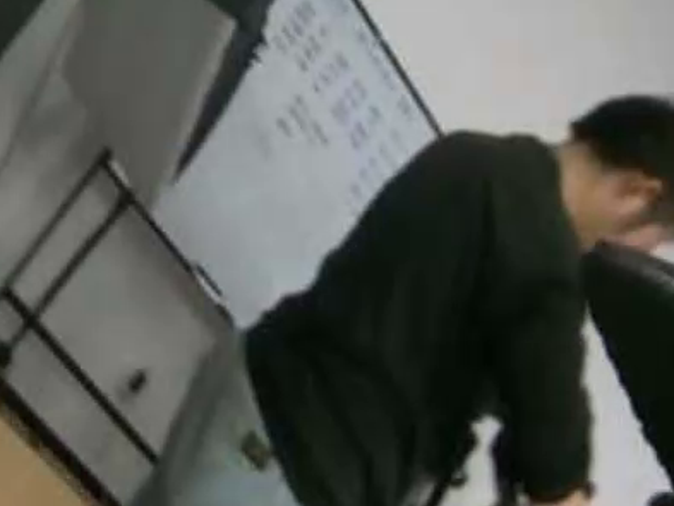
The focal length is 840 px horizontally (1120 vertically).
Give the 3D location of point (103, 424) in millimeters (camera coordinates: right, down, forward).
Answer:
(-920, 521, 3240)

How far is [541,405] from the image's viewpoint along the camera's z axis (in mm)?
1287

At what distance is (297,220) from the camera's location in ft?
10.623

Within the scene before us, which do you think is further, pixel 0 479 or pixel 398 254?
pixel 398 254

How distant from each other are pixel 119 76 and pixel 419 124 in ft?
5.444

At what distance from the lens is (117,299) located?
3166mm

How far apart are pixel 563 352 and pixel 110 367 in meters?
2.285

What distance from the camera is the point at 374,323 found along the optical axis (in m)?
1.362

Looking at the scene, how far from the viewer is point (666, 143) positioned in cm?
144.0

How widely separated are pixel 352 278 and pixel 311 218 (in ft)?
6.136

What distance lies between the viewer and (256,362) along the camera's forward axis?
141.3 centimetres

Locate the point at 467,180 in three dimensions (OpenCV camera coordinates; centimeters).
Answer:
(19.6, -8.2, 137.8)

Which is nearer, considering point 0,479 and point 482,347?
point 0,479

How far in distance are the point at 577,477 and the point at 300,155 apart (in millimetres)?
2018

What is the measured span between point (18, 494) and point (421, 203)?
0.777 meters

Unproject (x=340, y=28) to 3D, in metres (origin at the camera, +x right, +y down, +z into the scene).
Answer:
(0.007, -0.611, 3.136)

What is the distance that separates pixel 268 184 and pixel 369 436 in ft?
6.156

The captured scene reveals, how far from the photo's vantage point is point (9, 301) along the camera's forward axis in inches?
118.88

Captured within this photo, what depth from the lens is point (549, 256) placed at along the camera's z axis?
1.332 m

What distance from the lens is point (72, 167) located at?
2.964m
